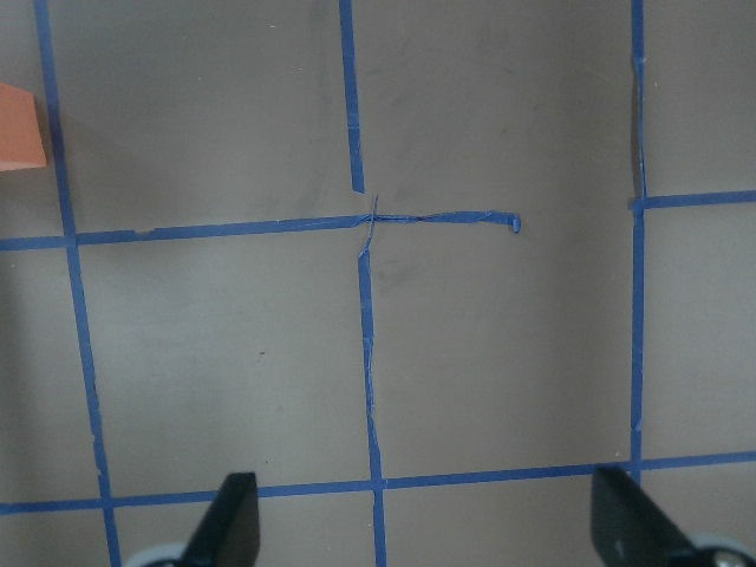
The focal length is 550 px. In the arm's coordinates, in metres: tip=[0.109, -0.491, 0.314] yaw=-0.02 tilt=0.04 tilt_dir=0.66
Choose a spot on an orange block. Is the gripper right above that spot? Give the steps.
Orange block: pixel (21, 152)
Where the gripper would land: (386, 324)
Error right in the picture ≈ -0.273 m
Error up in the picture ≈ 0.144 m
Picture right, in the arm's axes = (cos(yaw), sin(yaw)) = (cos(-0.02), sin(-0.02)) = (1.000, -0.020)
Picture up, in the arm's axes = (-sin(yaw), cos(yaw)) = (0.020, 1.000)
Move = error right × picture right + error up × picture up = -0.273 × (1.000, -0.020) + 0.144 × (0.020, 1.000) = (-0.270, 0.149) m
Target = tip + move = (0.109, -0.491) + (-0.270, 0.149) = (-0.161, -0.342) m
Length of the move = √((-0.270)² + 0.149²) = 0.308 m
Lined up (within 0.02 m)? 0.308 ≥ 0.02, so no
